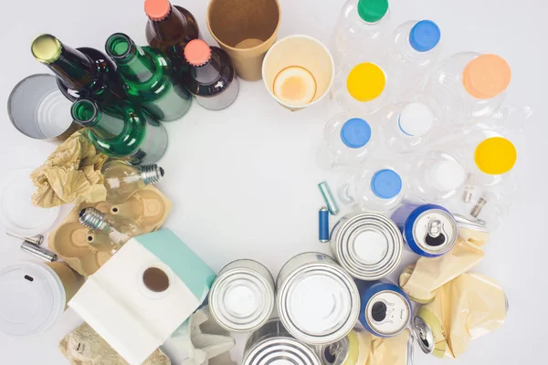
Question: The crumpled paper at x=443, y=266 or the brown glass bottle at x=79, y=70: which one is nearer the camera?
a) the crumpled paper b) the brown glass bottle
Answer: b) the brown glass bottle

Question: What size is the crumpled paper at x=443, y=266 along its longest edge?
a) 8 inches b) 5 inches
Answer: b) 5 inches

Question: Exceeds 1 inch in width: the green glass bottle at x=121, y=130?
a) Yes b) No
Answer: a) Yes

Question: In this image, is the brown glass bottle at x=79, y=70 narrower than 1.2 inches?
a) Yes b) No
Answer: b) No

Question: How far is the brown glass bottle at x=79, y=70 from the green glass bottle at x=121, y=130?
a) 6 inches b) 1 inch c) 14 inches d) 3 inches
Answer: d) 3 inches

